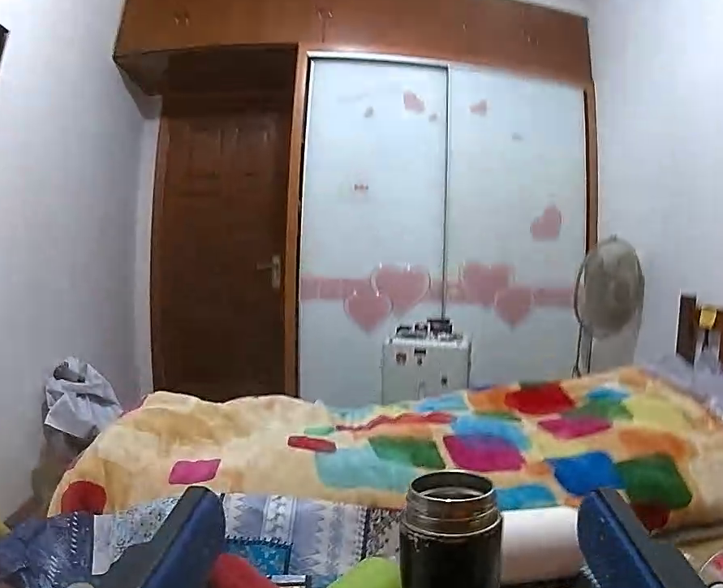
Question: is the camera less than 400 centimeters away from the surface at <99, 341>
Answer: yes

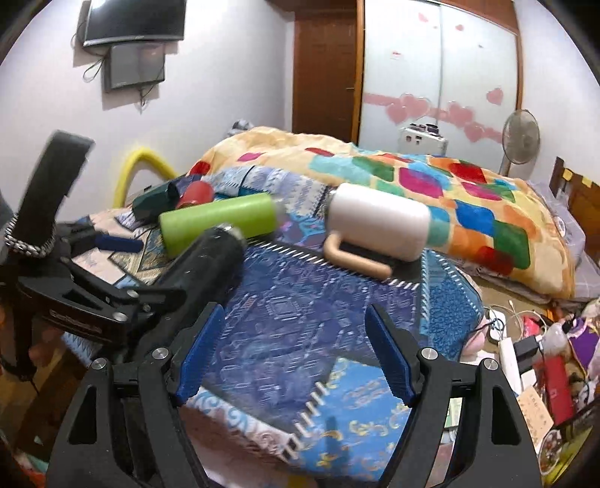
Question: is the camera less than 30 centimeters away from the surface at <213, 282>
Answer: yes

